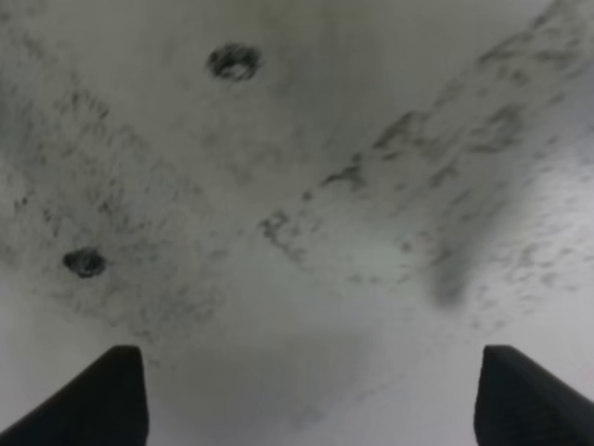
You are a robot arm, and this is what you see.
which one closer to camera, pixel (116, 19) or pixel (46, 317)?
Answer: pixel (116, 19)
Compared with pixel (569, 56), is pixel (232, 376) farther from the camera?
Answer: yep
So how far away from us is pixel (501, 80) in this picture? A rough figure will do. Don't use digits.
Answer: eleven centimetres
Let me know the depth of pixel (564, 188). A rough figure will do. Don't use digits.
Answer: twelve centimetres
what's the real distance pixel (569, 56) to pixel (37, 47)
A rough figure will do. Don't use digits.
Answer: eleven centimetres
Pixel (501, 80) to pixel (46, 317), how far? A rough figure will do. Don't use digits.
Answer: fourteen centimetres
